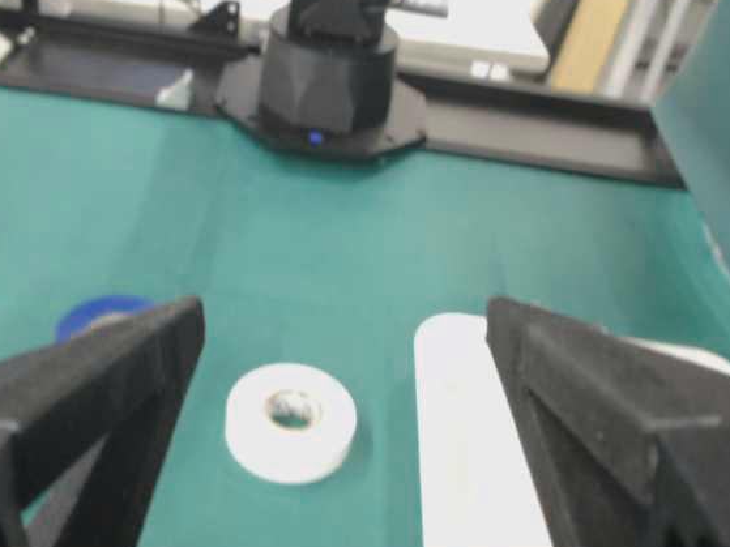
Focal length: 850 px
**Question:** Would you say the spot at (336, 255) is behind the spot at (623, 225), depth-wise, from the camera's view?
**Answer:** no

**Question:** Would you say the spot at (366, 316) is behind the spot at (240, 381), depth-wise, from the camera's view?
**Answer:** yes

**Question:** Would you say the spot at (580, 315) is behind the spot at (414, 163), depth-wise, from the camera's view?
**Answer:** no

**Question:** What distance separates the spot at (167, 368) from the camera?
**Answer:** 0.134 meters

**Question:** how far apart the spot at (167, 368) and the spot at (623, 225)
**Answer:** 0.697 meters

